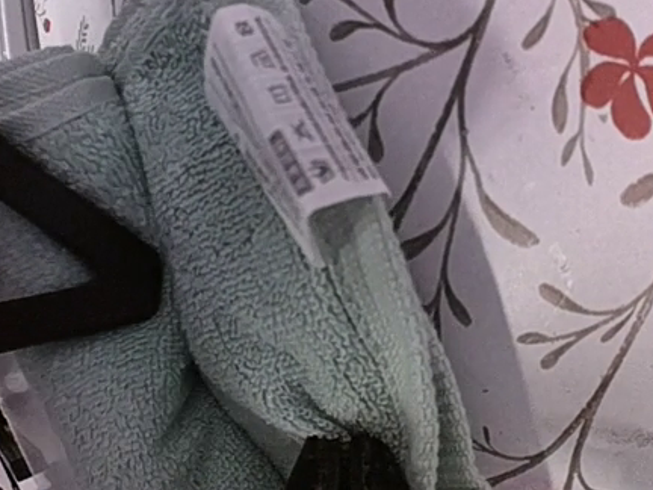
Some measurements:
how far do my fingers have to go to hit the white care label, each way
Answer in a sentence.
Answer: Your fingertips get to the white care label if you move the hand 1.0 cm left, 6.5 cm up and 1.3 cm forward.
